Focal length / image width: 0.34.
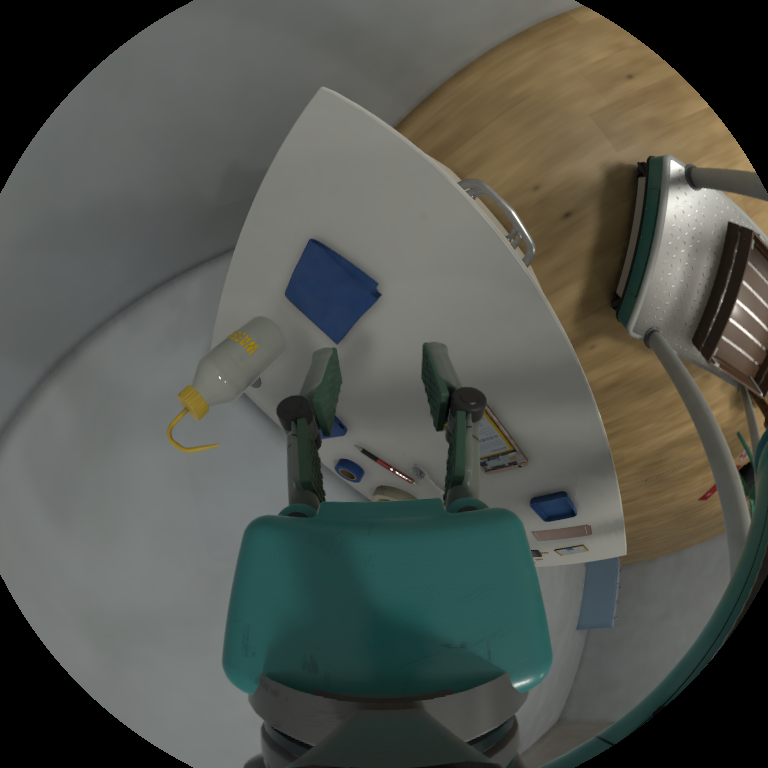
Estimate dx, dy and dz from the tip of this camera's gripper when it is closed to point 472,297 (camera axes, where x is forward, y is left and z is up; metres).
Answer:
(0.075, -0.080, 0.073)

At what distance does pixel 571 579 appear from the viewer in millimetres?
1389

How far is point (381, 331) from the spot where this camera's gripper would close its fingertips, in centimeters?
14.9

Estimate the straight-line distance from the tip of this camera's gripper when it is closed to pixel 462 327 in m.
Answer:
0.134

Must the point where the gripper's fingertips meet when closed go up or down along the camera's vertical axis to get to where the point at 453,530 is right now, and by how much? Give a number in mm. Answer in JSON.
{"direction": "down", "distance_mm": 36}

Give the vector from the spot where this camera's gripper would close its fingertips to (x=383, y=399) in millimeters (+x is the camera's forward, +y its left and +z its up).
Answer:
(209, -1, -25)

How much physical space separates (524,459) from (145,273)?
80.4 cm

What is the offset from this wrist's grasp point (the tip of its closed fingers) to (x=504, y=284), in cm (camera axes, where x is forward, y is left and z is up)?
(5.5, -10.3, 8.0)

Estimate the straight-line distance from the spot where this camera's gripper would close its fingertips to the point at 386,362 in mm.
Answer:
166

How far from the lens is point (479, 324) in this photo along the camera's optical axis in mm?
225

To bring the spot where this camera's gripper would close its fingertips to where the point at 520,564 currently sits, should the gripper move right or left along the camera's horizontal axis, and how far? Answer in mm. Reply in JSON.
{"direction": "right", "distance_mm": 30}

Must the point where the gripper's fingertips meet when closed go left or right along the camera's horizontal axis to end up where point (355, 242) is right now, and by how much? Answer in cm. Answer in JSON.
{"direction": "left", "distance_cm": 2.5}

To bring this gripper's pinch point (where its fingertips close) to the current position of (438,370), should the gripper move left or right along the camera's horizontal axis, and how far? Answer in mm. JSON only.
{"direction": "right", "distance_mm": 27}

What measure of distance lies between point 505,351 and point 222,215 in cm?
67.9

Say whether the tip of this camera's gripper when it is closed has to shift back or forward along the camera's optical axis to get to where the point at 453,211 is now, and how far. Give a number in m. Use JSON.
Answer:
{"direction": "forward", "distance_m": 0.032}

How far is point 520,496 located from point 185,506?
61.6 centimetres

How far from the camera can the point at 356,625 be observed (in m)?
0.033

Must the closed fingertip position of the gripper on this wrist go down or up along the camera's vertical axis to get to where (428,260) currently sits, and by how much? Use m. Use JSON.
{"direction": "up", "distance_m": 0.104}

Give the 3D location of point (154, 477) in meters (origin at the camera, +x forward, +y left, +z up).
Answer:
(0.332, 0.439, -0.179)

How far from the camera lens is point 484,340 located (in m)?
0.233
